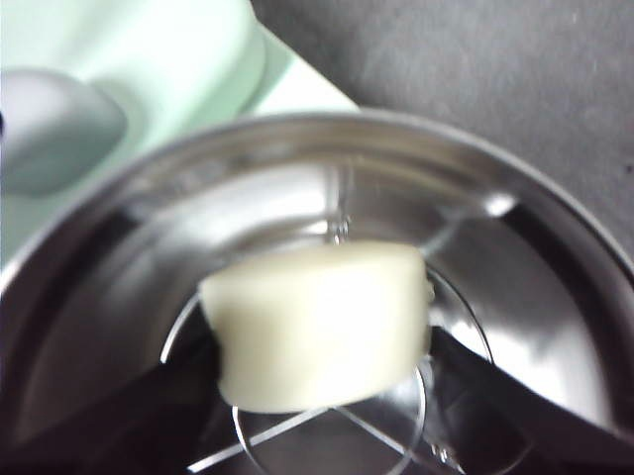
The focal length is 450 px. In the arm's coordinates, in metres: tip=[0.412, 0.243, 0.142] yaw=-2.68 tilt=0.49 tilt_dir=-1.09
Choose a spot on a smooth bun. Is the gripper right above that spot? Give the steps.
Smooth bun: at (318, 327)
Going straight down, the gripper lands at: (328, 343)
Gap right in the picture ≈ -0.002 m
Gap up in the picture ≈ 0.007 m
Picture right, in the arm's axes = (cos(yaw), sin(yaw)) = (cos(-2.68), sin(-2.68)) = (-0.895, -0.445)
Picture up, in the arm's axes = (-sin(yaw), cos(yaw)) = (0.445, -0.895)
Move = gap right * picture right + gap up * picture up = -0.002 * (-0.895, -0.445) + 0.007 * (0.445, -0.895) = (0.005, -0.005) m
New position = tip + move = (0.412, 0.243) + (0.005, -0.005) = (0.417, 0.238) m
Distance to move = sqrt(0.005^2 + (-0.005)^2) = 0.007 m
Lined up (within 0.02 m)? 0.007 < 0.02, so yes
